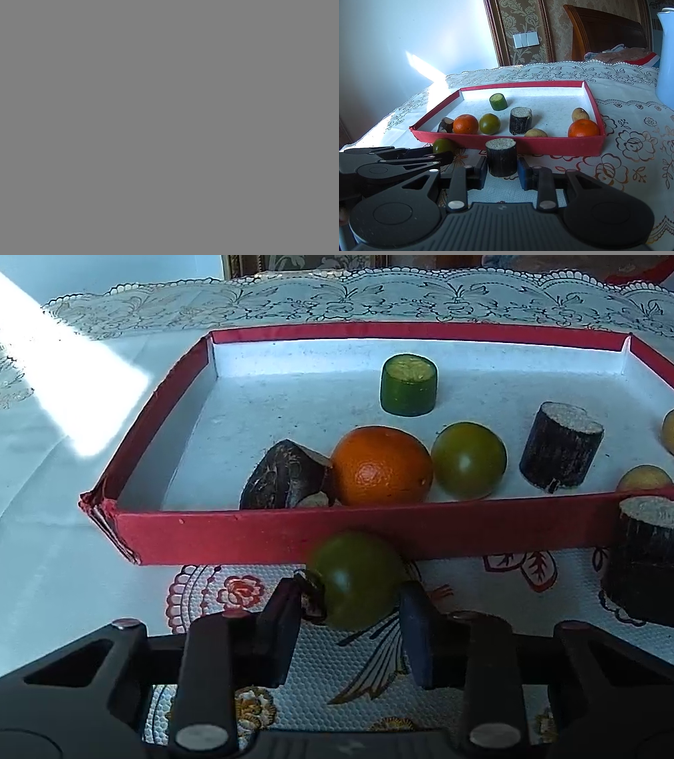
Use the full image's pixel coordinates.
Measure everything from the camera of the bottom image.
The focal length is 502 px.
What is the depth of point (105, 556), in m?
0.20
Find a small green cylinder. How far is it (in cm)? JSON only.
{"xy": [409, 385], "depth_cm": 27.2}
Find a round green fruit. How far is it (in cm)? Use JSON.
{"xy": [356, 587], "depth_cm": 14.9}
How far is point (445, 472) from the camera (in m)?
0.21
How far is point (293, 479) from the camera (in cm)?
18.1
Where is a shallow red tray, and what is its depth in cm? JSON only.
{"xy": [423, 530], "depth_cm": 17.8}
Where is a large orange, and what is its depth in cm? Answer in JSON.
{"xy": [382, 466], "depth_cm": 19.3}
